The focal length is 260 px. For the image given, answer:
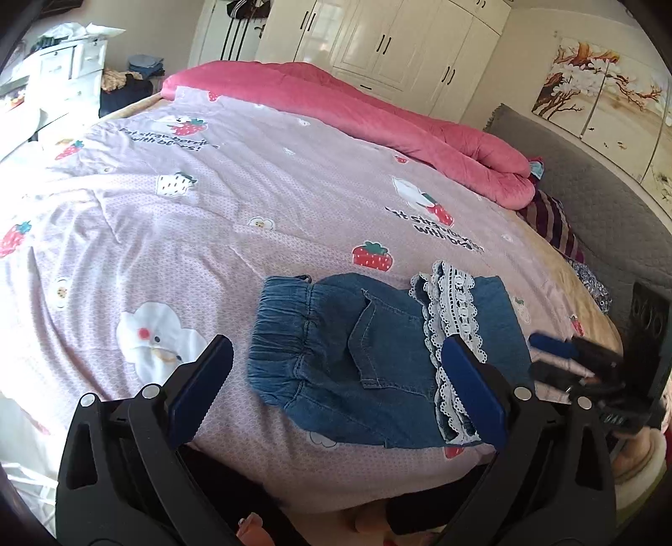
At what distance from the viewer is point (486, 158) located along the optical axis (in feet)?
3.246

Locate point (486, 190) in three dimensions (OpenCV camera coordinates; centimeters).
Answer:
(59.0, -30.1, 85.5)

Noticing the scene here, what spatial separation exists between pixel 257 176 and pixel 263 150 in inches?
4.30

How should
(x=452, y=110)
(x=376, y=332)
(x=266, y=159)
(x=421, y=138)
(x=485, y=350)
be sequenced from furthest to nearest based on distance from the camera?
1. (x=452, y=110)
2. (x=421, y=138)
3. (x=266, y=159)
4. (x=485, y=350)
5. (x=376, y=332)

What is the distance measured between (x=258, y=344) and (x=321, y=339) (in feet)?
0.142

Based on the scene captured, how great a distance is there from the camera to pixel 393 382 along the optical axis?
0.190 metres

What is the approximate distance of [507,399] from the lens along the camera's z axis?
2.40 inches

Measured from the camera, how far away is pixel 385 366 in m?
0.200

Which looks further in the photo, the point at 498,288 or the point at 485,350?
the point at 498,288

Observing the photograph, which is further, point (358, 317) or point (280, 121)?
point (280, 121)

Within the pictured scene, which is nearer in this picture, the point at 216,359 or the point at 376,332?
the point at 216,359

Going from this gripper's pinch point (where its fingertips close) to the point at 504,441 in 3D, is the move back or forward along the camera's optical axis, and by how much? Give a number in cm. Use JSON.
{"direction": "back", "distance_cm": 8.1}

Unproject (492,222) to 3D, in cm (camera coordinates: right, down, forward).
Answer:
(43.5, -12.5, 61.5)

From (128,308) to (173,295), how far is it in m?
0.045

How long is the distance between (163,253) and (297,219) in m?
0.183

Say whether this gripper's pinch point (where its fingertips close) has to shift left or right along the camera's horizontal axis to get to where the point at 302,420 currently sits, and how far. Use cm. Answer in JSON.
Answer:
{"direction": "left", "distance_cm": 2.1}

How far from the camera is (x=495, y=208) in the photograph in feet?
2.583

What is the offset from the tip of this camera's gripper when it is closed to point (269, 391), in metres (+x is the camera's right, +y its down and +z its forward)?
(-0.042, 0.045, 0.020)

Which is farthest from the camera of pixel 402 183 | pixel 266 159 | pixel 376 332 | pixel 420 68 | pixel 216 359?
pixel 420 68

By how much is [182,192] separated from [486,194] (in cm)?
99.8

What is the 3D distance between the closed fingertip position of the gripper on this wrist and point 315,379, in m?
0.040

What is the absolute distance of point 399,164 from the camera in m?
0.640

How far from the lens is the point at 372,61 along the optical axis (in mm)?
1983

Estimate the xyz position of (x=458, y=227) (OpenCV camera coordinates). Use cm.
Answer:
(26.7, -8.9, 51.0)

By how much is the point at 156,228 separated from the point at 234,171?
177mm

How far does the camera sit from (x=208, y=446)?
0.136 m

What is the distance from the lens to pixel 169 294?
196 millimetres
